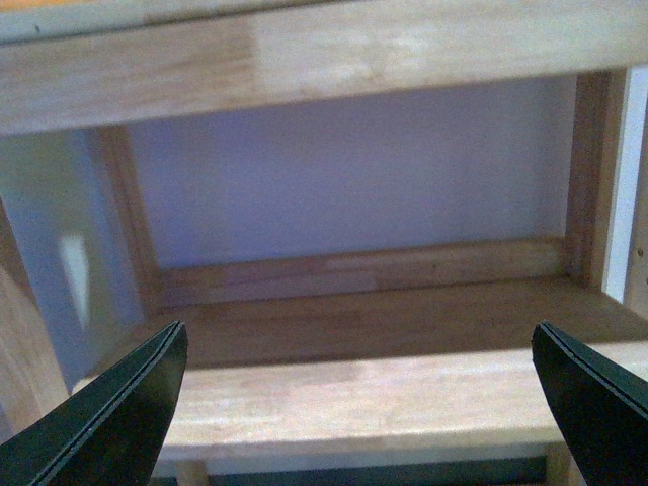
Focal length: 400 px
- Please report the distance between the lens and the bare shelf board located at [354, 400]. Report lengths in cm.
= 37.2
- Please report the distance between the lens and the spot at pixel [491, 426]. Report lengths in cm.
= 32.3
- Distance from camera to the spot at pixel [393, 31] minus distance to the spot at pixel [611, 395]: what is it? Report lengths in cm.
= 15.4
- Depth of the spot at pixel [459, 343] from the viewer? Report lengths in cm.
= 44.4
